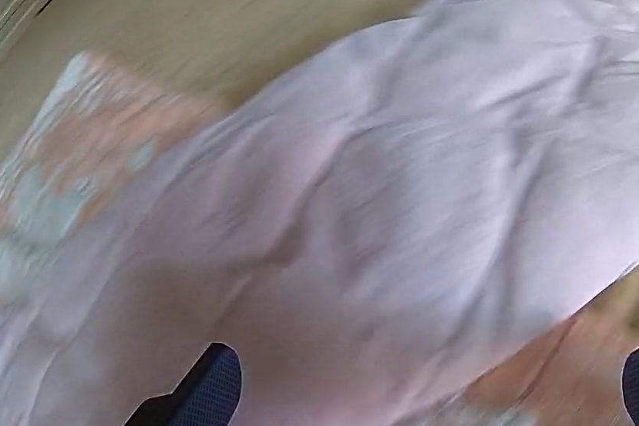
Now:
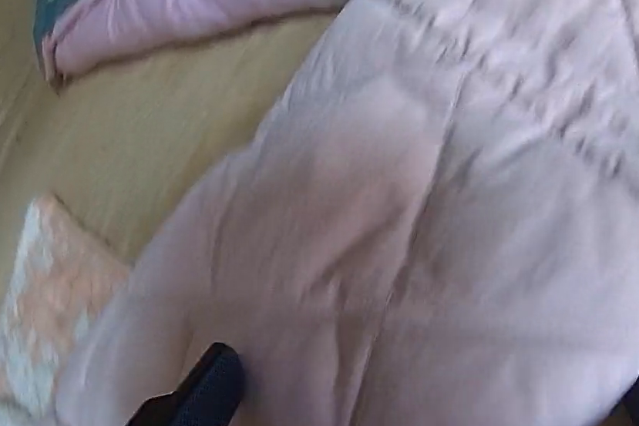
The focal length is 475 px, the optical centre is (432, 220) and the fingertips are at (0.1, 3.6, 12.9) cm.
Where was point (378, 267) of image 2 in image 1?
[551, 100]
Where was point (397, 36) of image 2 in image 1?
out of view
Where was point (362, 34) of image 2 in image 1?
out of view
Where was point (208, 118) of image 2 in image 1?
[331, 4]
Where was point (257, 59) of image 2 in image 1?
out of view
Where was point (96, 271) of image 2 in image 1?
[173, 110]
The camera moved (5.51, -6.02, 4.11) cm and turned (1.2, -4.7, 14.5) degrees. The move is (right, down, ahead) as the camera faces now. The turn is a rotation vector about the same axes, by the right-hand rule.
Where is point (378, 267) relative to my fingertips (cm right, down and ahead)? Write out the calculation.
Match in image 1: (551, 100)
Lens distortion: small
Corrected for the turn = (551, 100) rotated by (-1.2, 4.7, -14.5) degrees = (559, 77)
Shift in y = 77 - 267 = -190 px
Pixels from centre = 77 - 220 = -143 px
Depth = (focal length * move down - pixels from centre * move ahead) / shift = (475 * (-6.02) - (-143) * 4.11) / (-190) = (-2859.5 - (-587.73)) / (-190) = -2271.77 / (-190) = 12.0 cm
Right of the camera = (x - centre x) * depth / focal length = (378 - 432) * 12.0 / 475 = -1.4 cm
Down from the camera = (y - centre y) * depth / focal length = (267 - 220) * 12.0 / 475 = 1.2 cm
Offset = (right, down, depth) - fingertips = (-1.4, 1.2, 12.0) - (0.1, 3.6, 12.9) = (-1.5, -2.4, -0.9) cm
Would the fingertips close on that exact spot? no
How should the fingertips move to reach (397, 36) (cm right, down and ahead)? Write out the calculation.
Match in image 1: out of view, so can't triangulate
Depth ~ 13.5 cm
Right of the camera ~ -1.1 cm
Down from the camera ~ -5.5 cm
Offset = (right, down, depth) - fingertips = (-1.1, -5.5, 13.5) - (0.1, 3.6, 12.9) = (-1.2, -9.1, 0.6) cm
Would the fingertips close on that exact spot? no
